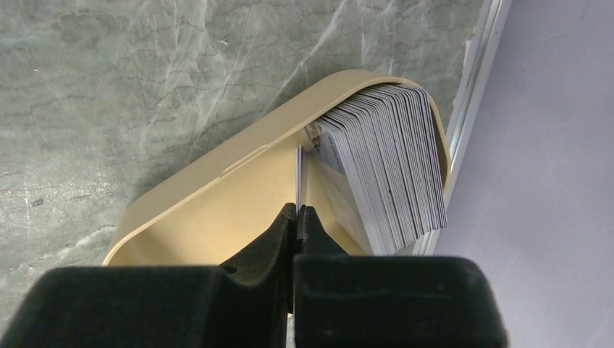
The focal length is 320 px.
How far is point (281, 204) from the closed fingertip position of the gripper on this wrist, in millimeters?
57

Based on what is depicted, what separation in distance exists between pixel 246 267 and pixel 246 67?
11.8cm

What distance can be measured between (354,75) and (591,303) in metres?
0.212

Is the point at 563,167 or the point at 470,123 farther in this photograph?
the point at 470,123

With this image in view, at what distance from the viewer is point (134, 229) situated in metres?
0.137

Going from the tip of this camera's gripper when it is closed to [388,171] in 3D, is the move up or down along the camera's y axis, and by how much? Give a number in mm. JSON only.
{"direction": "up", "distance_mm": 19}

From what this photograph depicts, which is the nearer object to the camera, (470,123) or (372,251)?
(372,251)

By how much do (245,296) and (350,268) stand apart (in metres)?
0.019

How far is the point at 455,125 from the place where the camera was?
232 mm

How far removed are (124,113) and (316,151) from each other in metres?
0.097

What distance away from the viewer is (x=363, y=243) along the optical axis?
0.177m

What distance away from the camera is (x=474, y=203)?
27.7cm

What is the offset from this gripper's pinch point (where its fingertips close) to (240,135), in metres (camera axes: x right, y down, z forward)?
(-0.031, -0.037, 0.012)

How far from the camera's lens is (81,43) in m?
0.136

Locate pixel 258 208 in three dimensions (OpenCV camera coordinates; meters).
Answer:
(-0.034, 0.023, 0.199)

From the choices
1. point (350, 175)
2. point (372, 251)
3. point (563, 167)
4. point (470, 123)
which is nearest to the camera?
point (350, 175)

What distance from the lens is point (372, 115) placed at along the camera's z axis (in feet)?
0.455

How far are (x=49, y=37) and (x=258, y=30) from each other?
0.089 metres

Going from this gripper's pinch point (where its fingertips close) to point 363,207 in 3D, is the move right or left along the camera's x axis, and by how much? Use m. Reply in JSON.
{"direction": "right", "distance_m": 0.031}

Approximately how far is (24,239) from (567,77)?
0.335 m

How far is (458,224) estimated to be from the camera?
29.3cm

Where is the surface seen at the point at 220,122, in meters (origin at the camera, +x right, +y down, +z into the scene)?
(-0.050, -0.027, 0.170)

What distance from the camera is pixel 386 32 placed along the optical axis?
0.590ft

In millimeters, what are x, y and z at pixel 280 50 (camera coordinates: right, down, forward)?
(-17, -64, 165)

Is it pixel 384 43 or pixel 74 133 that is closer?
pixel 74 133

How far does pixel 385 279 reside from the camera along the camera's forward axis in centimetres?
3.2

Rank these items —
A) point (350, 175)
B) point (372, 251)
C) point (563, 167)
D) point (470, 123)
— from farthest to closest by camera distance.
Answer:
point (470, 123), point (563, 167), point (372, 251), point (350, 175)
